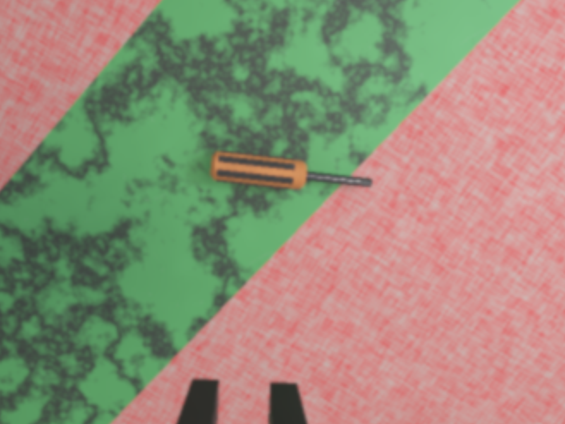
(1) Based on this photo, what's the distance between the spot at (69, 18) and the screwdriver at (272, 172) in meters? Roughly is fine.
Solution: 0.20
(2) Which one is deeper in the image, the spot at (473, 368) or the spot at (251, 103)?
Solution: spot at (473, 368)
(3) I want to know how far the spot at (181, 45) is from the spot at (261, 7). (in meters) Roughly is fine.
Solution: 0.07
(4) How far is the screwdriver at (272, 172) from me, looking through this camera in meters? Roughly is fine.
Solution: 0.38
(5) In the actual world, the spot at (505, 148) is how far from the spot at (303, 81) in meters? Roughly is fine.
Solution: 0.18
